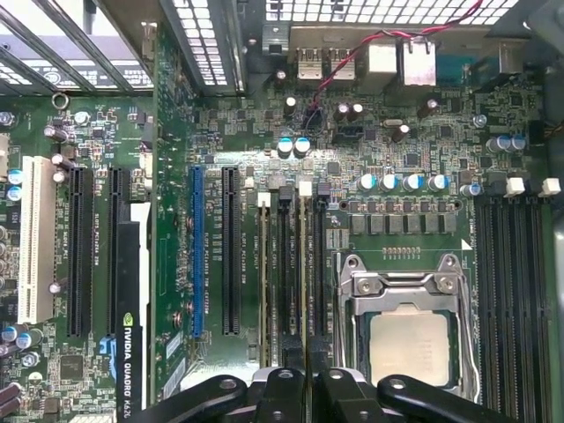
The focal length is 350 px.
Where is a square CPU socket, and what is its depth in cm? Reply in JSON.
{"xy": [408, 345], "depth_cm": 18.7}
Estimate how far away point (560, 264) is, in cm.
20.0
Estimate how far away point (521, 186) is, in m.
0.184
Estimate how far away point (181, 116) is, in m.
0.157
